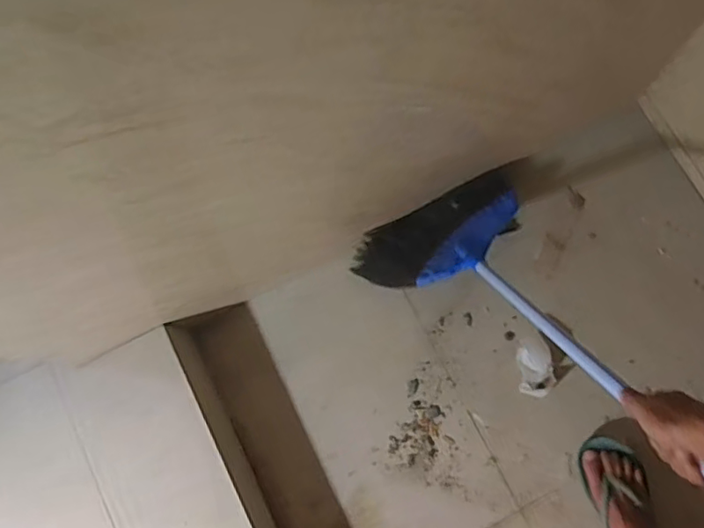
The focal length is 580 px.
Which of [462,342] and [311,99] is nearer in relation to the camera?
[311,99]

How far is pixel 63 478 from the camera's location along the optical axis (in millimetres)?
966

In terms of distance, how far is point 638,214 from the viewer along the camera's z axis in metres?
1.080

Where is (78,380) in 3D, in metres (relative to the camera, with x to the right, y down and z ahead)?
(-0.446, 0.191, 0.974)

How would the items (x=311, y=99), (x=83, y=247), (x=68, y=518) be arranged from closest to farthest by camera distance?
1. (x=311, y=99)
2. (x=83, y=247)
3. (x=68, y=518)

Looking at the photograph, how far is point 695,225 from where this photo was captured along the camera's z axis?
1.055 m

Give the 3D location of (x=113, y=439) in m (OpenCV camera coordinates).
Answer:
(-0.387, 0.285, 0.964)

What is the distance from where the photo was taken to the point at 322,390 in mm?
1067

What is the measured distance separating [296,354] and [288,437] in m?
0.170

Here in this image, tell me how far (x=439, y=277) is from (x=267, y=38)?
588 mm

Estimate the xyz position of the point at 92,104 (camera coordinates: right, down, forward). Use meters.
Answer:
(-0.191, -0.118, 0.439)

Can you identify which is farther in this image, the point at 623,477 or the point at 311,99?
the point at 623,477

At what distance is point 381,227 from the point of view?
1.082 m

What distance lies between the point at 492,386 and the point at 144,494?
2.006ft

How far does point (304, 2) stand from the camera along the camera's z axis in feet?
1.474

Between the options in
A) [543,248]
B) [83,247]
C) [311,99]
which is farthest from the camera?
[543,248]

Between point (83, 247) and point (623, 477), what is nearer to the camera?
point (83, 247)

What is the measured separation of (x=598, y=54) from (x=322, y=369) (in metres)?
0.805

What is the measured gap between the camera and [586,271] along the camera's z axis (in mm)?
1077

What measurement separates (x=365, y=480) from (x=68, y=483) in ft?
1.593

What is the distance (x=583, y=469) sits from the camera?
968 millimetres

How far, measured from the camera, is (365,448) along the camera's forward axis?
104.2cm

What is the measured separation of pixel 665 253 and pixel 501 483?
0.521 metres
